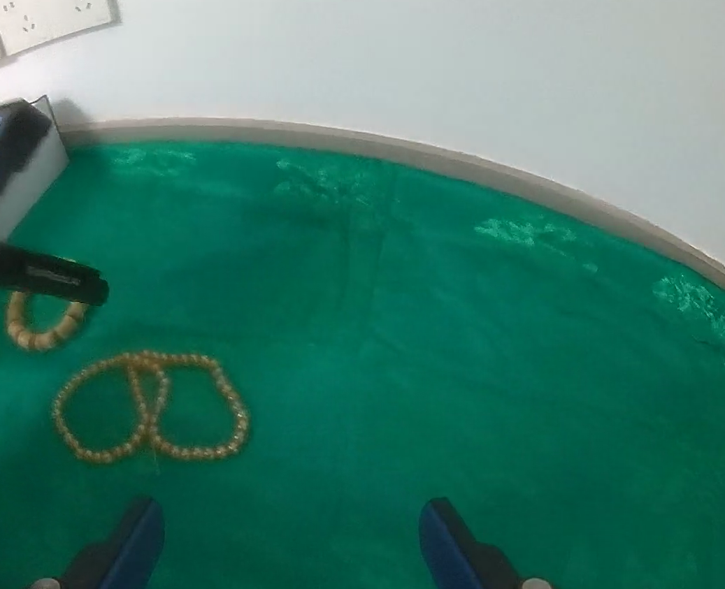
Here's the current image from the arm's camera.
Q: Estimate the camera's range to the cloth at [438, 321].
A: 29.9 cm
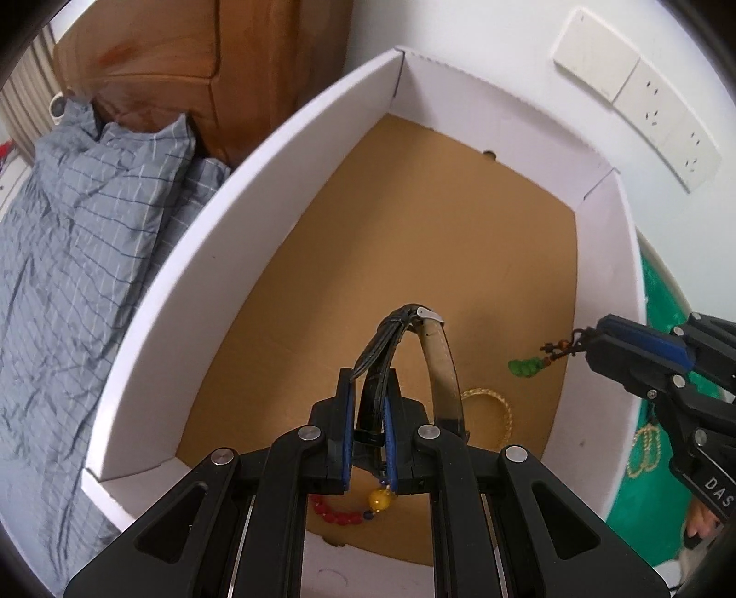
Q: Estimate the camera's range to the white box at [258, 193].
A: 15.6 cm
